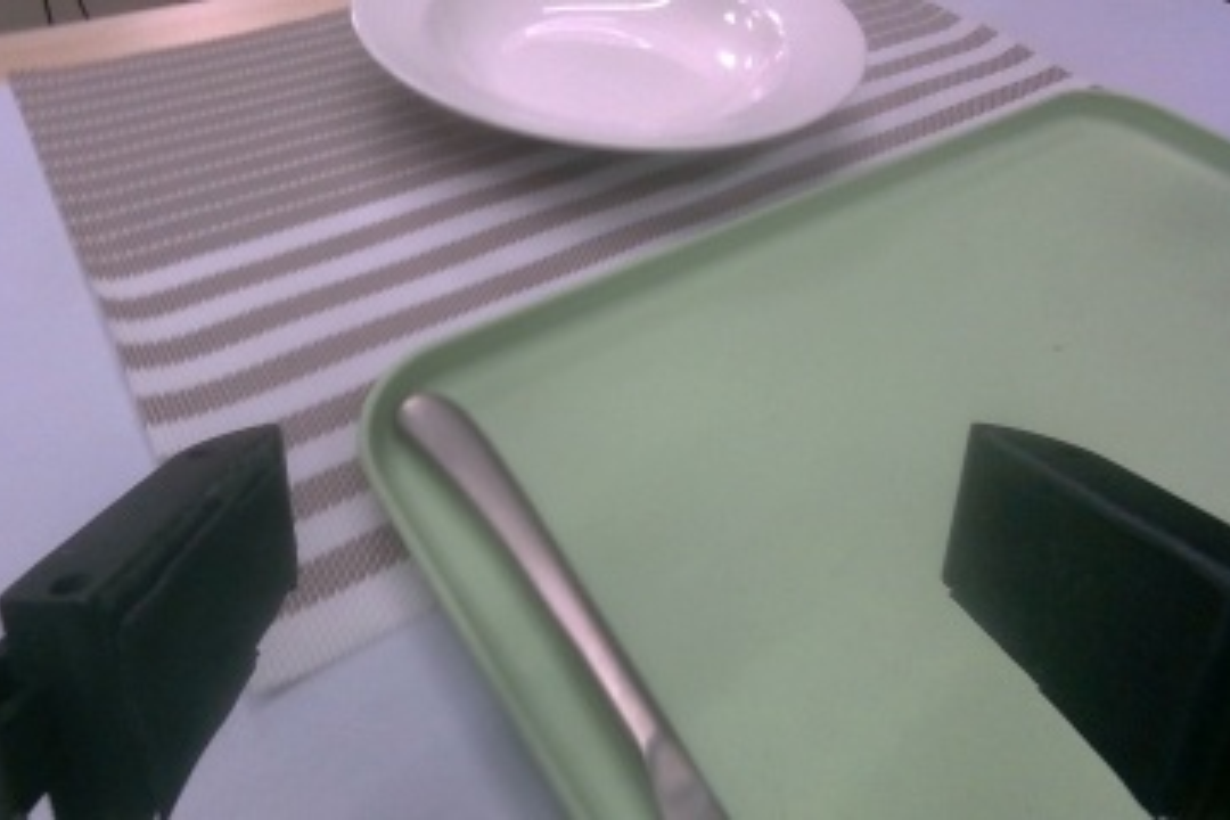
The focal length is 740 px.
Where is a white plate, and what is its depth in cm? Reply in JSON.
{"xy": [637, 76], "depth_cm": 32.9}
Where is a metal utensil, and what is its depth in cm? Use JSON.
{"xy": [445, 435], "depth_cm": 20.0}
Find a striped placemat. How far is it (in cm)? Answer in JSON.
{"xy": [309, 223], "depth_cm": 25.9}
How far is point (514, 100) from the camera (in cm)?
30.7
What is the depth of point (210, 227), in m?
0.25
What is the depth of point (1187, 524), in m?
0.06
